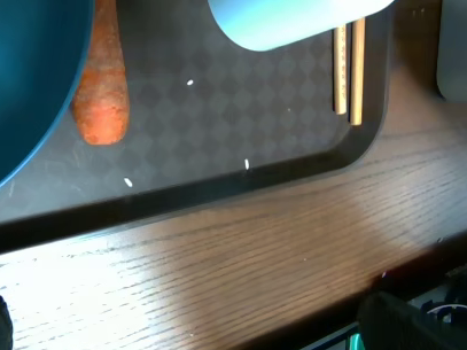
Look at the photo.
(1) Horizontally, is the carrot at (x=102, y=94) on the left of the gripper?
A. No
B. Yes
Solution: B
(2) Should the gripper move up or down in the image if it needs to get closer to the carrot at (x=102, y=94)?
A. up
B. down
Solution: A
